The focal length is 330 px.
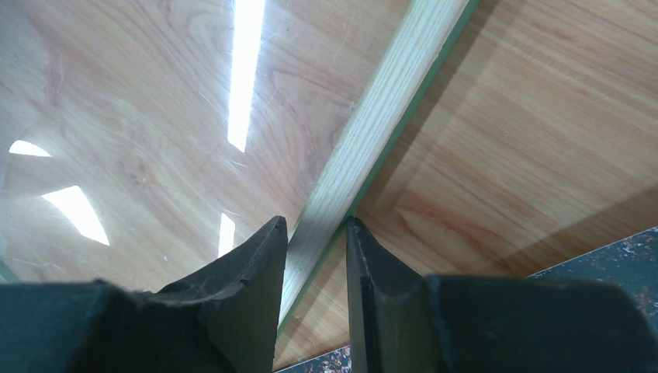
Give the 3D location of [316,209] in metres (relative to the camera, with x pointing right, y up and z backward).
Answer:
(-0.004, -0.011, -0.147)

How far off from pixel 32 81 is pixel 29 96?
0.041 feet

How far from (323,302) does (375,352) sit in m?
0.11

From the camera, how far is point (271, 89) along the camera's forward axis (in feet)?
0.51

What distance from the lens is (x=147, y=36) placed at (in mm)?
179

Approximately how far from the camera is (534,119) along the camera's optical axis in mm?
115

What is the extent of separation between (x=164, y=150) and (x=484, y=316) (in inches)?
7.71

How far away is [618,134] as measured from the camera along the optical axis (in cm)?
10.6

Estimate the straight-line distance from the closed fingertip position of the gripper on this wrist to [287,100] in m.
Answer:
0.06

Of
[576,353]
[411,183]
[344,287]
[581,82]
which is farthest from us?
[344,287]

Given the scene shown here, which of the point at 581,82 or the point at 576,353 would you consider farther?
the point at 581,82

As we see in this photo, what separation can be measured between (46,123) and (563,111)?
0.30 metres

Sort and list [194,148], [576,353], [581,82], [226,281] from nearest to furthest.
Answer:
[576,353], [226,281], [581,82], [194,148]

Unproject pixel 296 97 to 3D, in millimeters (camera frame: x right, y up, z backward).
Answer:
(-13, 39, -150)

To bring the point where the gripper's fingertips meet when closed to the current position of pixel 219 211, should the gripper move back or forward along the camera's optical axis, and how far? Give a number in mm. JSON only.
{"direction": "forward", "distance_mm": 35}

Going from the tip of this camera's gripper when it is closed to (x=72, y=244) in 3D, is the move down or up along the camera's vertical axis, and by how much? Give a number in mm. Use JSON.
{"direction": "down", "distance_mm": 28}

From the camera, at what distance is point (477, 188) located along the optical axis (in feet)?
0.42

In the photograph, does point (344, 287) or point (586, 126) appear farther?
point (344, 287)

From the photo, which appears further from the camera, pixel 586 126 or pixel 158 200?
pixel 158 200

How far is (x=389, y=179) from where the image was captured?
0.461 feet

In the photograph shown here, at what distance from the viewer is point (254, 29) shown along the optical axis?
0.15 m

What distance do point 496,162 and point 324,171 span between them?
67 millimetres

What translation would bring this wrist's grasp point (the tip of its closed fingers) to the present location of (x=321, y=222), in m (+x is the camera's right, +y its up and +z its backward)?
(0.004, 0.001, 0.001)

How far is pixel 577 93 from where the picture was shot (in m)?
0.11

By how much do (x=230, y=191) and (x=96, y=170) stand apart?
11.4cm

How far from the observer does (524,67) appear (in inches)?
4.43

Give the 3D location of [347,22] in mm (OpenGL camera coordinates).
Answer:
(9, 66, -134)
